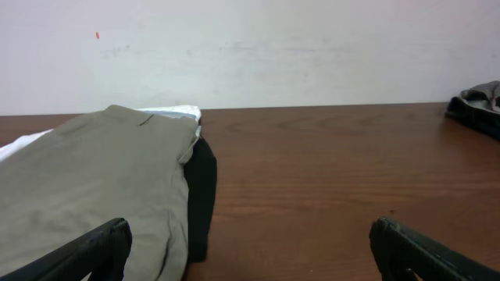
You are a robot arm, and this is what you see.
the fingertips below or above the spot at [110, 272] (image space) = above
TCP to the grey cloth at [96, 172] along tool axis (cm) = 22.7
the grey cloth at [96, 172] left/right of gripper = left
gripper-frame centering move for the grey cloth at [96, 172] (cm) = left 21.9; down 12.4
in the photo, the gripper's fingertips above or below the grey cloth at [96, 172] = below
